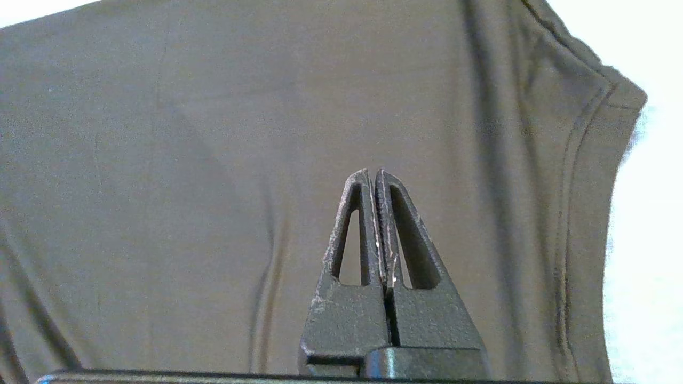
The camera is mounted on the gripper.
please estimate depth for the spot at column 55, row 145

33.9 cm

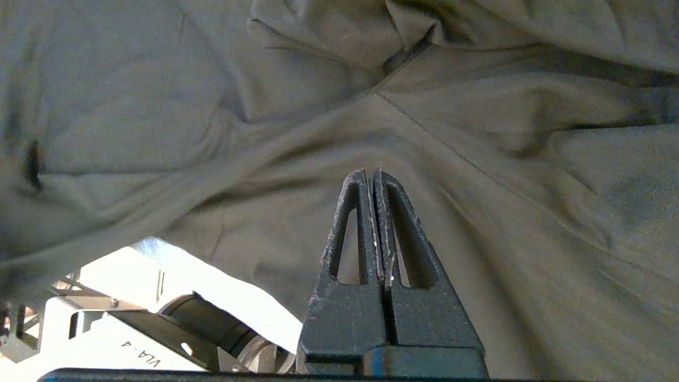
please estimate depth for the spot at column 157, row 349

34.1 cm

